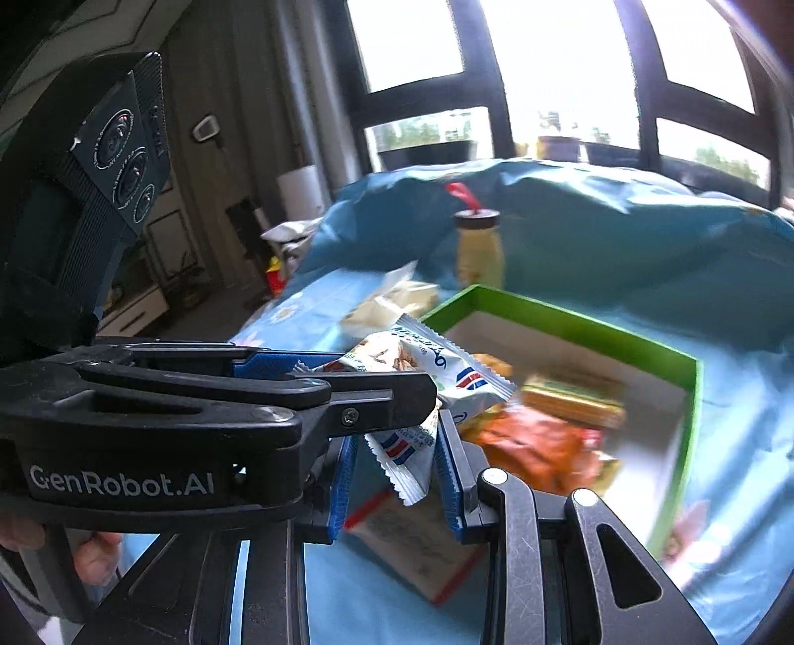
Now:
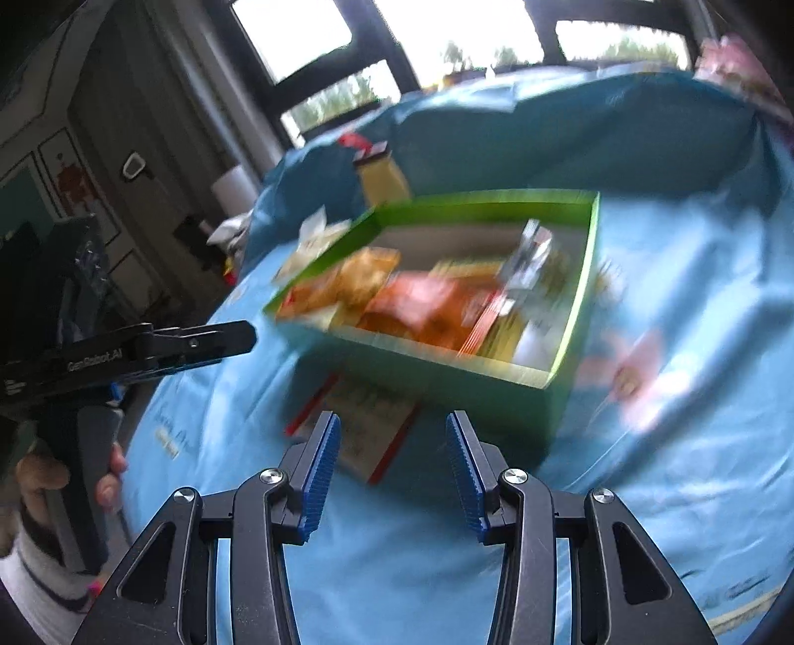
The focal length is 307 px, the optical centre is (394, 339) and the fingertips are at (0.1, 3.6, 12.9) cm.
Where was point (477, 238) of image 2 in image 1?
[576, 360]
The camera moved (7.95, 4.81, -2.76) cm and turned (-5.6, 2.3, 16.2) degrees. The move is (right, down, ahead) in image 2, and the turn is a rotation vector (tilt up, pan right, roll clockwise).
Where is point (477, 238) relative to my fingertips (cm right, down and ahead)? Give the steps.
Match in image 1: (576, 360)
Lens distortion: too large to triangulate
Depth by eye ≈ 30.8 cm
Right of the camera ≈ 8.9 cm
Down from the camera ≈ -10.8 cm
From the fingertips = (right, down, depth) - fingertips = (8.9, -10.8, 30.8) - (0.1, 3.6, 12.9) = (8.8, -14.4, 17.9) cm
Between the fingers? no
